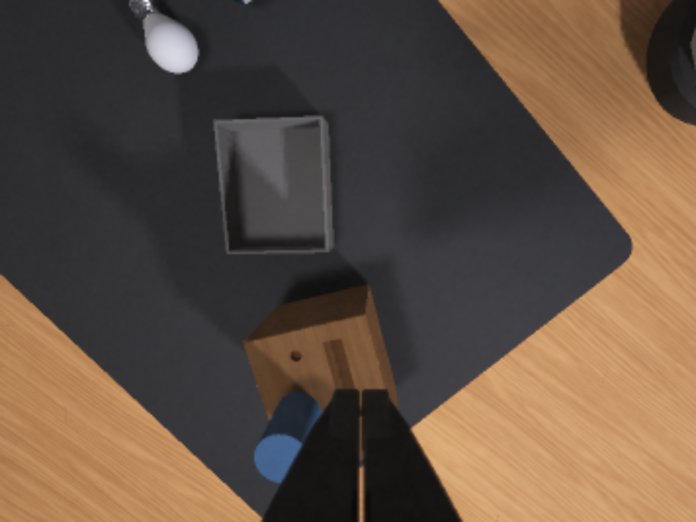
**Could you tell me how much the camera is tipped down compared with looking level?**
About 79°.

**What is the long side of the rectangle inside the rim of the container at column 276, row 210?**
About 3.2 inches.

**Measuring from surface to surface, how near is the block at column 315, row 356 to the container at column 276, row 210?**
About 1.3 inches.

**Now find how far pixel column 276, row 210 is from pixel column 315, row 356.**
About 4.4 inches.

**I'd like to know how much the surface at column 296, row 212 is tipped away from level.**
About 0°.

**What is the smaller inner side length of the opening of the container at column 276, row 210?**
About 2.6 inches.

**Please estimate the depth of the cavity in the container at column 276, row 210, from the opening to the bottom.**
About 0.9 inches.

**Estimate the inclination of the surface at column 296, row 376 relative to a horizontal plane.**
About 0°.

